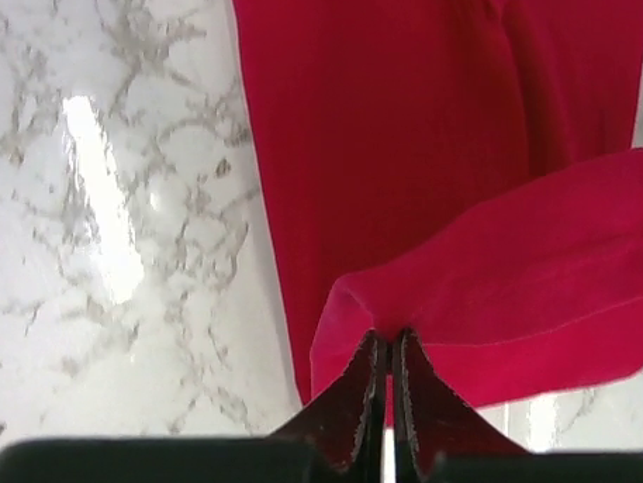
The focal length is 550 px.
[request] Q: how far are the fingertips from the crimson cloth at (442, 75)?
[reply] The fingertips are 13.0 cm from the crimson cloth at (442, 75).
